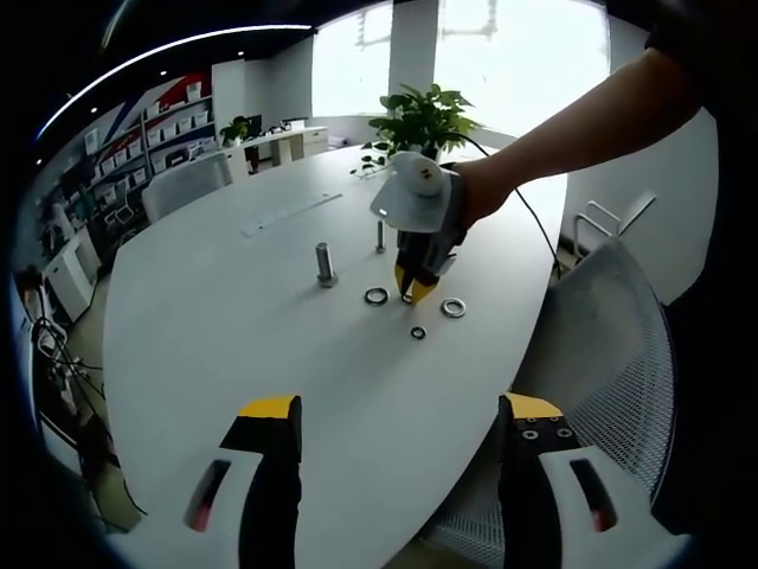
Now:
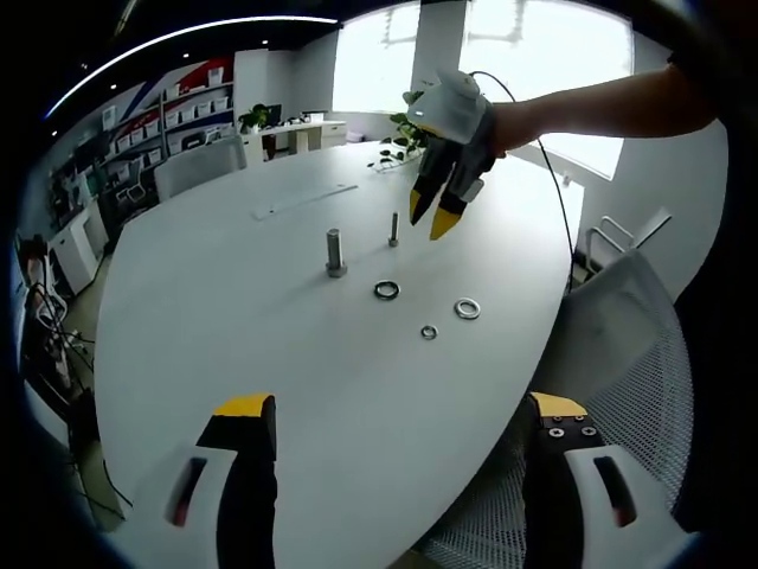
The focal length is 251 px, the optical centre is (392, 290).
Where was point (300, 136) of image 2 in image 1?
[282, 145]
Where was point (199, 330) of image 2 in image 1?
[203, 348]
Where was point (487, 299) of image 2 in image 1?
[472, 297]
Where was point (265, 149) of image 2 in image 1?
[249, 161]
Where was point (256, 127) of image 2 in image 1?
[238, 139]
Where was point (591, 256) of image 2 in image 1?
[578, 241]
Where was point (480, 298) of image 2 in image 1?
[465, 296]
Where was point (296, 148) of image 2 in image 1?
[279, 158]
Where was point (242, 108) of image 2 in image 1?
[222, 121]
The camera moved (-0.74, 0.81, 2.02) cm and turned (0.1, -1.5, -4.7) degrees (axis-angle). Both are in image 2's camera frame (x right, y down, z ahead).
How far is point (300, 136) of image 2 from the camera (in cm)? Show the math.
Same point in image 1: (282, 145)
Lens distortion: too large to triangulate
Depth by eye ≈ 224.4 cm
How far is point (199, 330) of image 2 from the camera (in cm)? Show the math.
Same point in image 1: (203, 348)
Lens distortion: too large to triangulate
Depth by eye ≈ 25.4 cm
